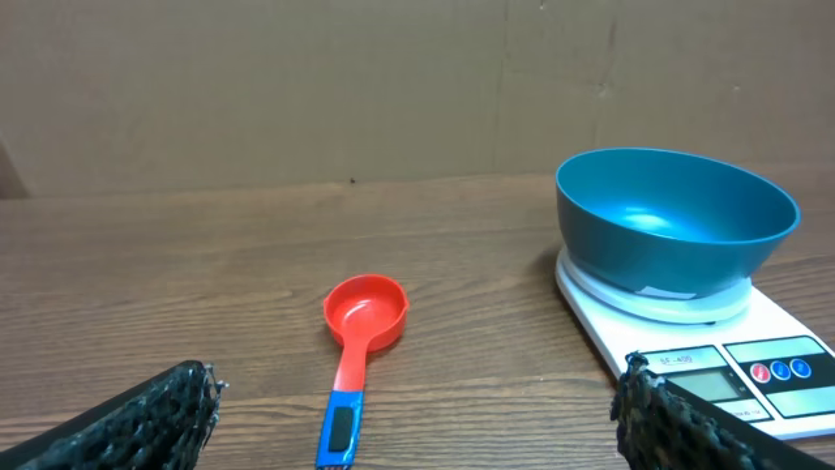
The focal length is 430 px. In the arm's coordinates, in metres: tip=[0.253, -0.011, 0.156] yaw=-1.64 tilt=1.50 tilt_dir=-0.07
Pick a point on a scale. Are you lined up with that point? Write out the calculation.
Scale: pixel (720, 341)
Going straight down, the gripper lands: below the image
Offset right in the image ≈ 0.213 m
Offset up in the image ≈ 0.156 m
Image right, in the arm's axes = (cos(yaw), sin(yaw)) = (cos(-1.64), sin(-1.64)) = (-0.069, -0.998)
Image up, in the arm's axes = (-sin(yaw), cos(yaw)) = (0.998, -0.069)
Move = offset right × image right + offset up × image up = 0.213 × (-0.069, -0.998) + 0.156 × (0.998, -0.069) = (0.141, -0.223) m
Target = tip + move = (0.253, -0.011) + (0.141, -0.223) = (0.394, -0.234) m
Distance to move = √(0.141² + (-0.223)²) = 0.264 m
Lined up (within 0.02 m)? 0.264 ≥ 0.02, so no
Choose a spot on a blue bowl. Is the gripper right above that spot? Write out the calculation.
Blue bowl: pixel (676, 221)
Going straight down, the gripper lands: below the image
Offset right in the image ≈ 0.239 m
Offset up in the image ≈ 0.283 m
Image right, in the arm's axes = (cos(yaw), sin(yaw)) = (cos(-1.64), sin(-1.64)) = (-0.069, -0.998)
Image up, in the arm's axes = (-sin(yaw), cos(yaw)) = (0.998, -0.069)
Move = offset right × image right + offset up × image up = 0.239 × (-0.069, -0.998) + 0.283 × (0.998, -0.069) = (0.266, -0.258) m
Target = tip + move = (0.253, -0.011) + (0.266, -0.258) = (0.519, -0.269) m
Distance to move = √(0.266² + (-0.258)²) = 0.371 m
Lined up (within 0.02 m)? 0.371 ≥ 0.02, so no
